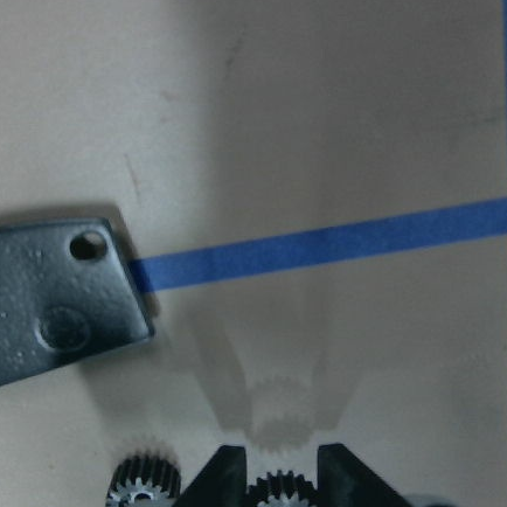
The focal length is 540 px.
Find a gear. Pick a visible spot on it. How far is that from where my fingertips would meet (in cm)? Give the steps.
Where the fingertips would meet: pixel (279, 469), depth ≈ 16.0 cm
Gear: pixel (145, 483), depth ≈ 16.4 cm
Forward = object depth - fingertip depth = 16.4 - 16.0 = 0.4 cm
Right of the fingertips ≈ -4.1 cm
Down from the fingertips ≈ 0.6 cm
Distance = sqrt(forward^2 + right^2 + down^2) = sqrt(0.4^2 + (-4.1)^2 + 0.6^2) = 4.2 cm
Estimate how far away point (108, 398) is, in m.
0.17
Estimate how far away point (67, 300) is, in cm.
14.3
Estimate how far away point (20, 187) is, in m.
0.14
